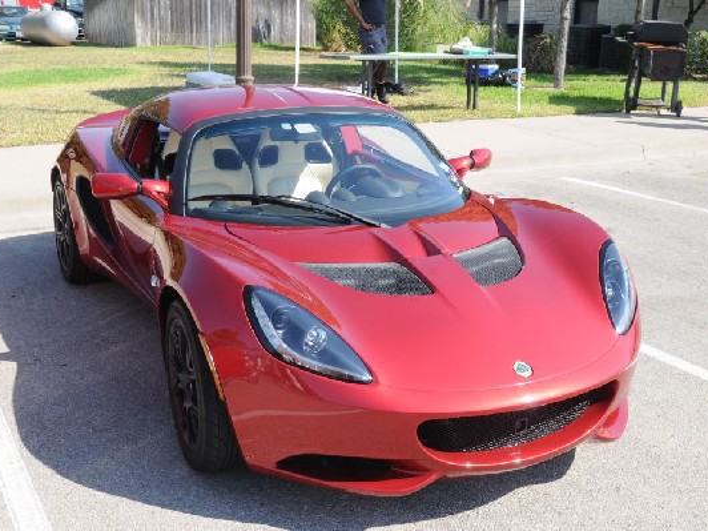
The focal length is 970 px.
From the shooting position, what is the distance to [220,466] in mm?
3570

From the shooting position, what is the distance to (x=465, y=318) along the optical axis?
3439mm

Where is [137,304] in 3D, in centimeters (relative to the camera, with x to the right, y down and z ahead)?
(-129, 23, 579)

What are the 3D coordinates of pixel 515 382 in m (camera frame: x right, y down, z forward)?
(0.53, 0.38, 3.18)

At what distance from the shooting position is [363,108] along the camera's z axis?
189 inches

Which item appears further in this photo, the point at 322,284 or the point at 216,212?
the point at 216,212

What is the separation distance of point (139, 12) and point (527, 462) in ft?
95.7

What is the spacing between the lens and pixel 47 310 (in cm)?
573

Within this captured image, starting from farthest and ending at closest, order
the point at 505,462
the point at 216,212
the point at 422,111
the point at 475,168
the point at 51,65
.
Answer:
the point at 51,65
the point at 422,111
the point at 475,168
the point at 216,212
the point at 505,462

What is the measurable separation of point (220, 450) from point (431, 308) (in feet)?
3.02

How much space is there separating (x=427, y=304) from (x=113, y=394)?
179 cm

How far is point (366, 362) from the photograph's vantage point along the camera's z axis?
3195 mm

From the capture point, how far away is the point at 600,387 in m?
3.42

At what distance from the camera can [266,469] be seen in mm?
3321

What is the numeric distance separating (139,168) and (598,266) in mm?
2524

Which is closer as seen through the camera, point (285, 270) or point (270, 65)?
point (285, 270)

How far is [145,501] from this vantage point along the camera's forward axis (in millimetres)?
3557

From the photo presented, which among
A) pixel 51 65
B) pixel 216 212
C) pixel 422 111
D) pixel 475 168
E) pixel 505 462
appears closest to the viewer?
pixel 505 462

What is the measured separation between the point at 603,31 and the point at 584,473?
68.1ft

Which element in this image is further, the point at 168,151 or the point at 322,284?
the point at 168,151

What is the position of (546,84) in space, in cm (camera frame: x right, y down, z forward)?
(356, -335, 1810)

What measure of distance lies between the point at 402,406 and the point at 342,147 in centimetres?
197

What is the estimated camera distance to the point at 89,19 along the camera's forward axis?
113 ft
